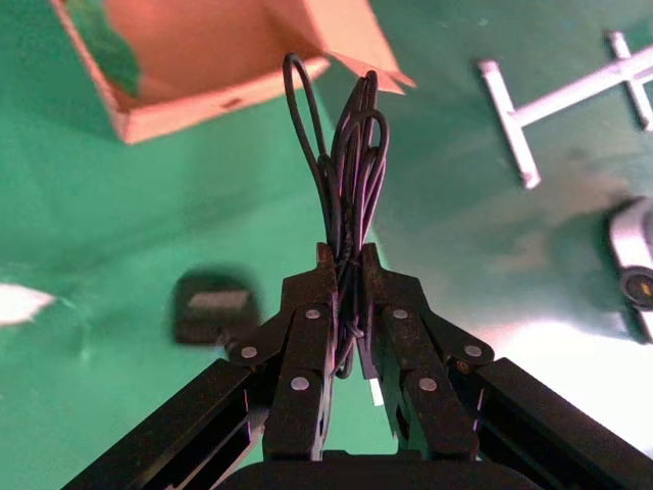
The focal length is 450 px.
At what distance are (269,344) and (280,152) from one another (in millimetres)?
309

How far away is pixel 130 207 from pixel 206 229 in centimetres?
5.9

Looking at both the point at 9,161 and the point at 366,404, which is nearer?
the point at 9,161

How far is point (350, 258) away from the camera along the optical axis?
0.485 ft

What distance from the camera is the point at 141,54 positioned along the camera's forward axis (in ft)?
1.135

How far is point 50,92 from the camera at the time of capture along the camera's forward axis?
315 millimetres

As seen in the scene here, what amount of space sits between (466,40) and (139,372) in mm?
564

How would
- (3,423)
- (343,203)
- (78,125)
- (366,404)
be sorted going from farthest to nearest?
1. (366,404)
2. (78,125)
3. (3,423)
4. (343,203)

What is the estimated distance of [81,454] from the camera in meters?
0.292

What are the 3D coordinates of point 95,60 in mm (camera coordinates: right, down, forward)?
(-174, -139, 331)

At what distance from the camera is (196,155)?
1.173 ft

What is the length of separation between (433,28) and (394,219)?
10.50 inches

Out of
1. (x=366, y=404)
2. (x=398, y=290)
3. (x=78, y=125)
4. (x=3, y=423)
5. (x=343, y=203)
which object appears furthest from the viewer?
(x=366, y=404)

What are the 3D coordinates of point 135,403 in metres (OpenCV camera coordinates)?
(-0.136, 0.113, 0.312)

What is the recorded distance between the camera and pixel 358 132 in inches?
5.85

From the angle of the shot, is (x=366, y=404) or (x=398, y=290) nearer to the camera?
(x=398, y=290)

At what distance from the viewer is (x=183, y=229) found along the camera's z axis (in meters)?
0.345

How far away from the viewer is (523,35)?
0.667 metres

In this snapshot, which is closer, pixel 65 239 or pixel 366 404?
pixel 65 239

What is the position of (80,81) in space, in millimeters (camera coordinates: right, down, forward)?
(-183, -122, 325)

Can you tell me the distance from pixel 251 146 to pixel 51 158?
15.1cm

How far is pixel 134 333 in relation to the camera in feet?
1.044

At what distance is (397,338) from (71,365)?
0.916 ft
